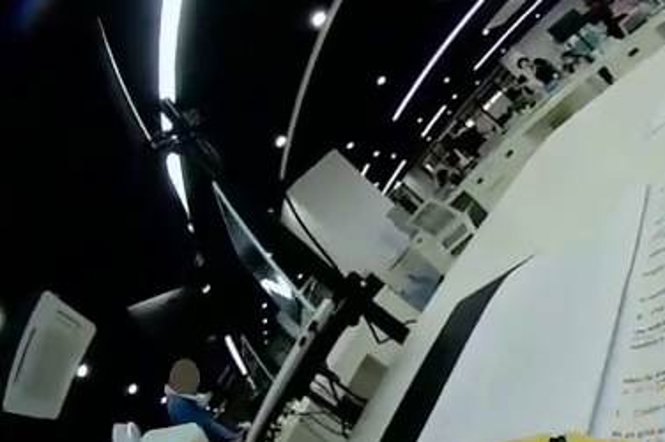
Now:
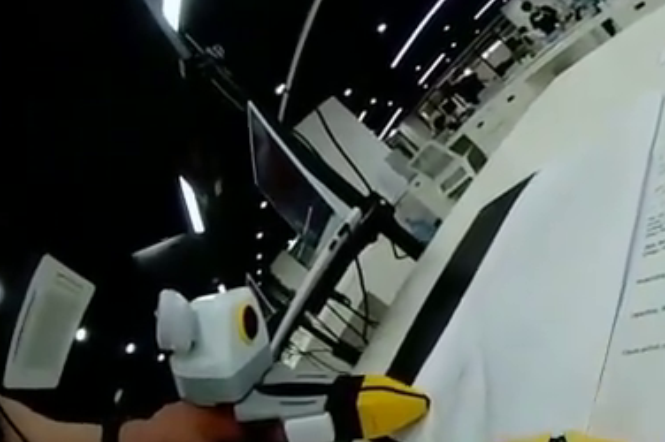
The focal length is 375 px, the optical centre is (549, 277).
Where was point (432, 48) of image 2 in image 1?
[433, 100]
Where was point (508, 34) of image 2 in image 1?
[508, 84]
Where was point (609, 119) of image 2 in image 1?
[589, 209]
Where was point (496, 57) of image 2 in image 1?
[497, 108]
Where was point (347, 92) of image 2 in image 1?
[349, 145]
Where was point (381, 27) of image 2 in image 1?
[380, 79]
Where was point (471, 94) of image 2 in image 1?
[472, 148]
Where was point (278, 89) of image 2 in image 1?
[279, 141]
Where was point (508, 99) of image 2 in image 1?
[507, 154]
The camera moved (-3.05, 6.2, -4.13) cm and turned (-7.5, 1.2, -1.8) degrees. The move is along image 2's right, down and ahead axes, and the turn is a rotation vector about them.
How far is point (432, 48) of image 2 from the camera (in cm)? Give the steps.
In image 1: (433, 100)
Lens distortion: too large to triangulate
Estimated depth ≈ 476.1 cm
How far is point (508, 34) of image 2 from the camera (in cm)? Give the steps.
In image 1: (508, 84)
Lens distortion: too large to triangulate
Estimated depth ≈ 484.9 cm
